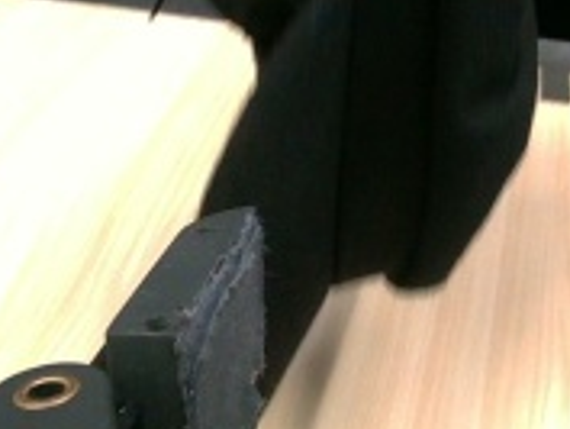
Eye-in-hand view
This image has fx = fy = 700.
Q1. Find the depth of the spot at pixel <500, 262>.
A1. 14.2in.

Q2. the depth at the spot at pixel <169, 301>?
A2. 3.1in.

Q3. What's the distance from my viewpoint to the spot at pixel <542, 353>?
A3. 12.6in.

Q4. From the viewpoint of this shot, is the spot at pixel <120, 349> under 2in away? (Y/N)
A4. N.

Q5. From this vantage point, how far off is the spot at pixel <98, 175>?
A5. 16.7in.

Q6. Give the depth of the spot at pixel <14, 230> relative to the camera.
A6. 15.7in.

Q7. Along the viewing direction, how far away is the spot at pixel <46, 85>?
A7. 19.4in.

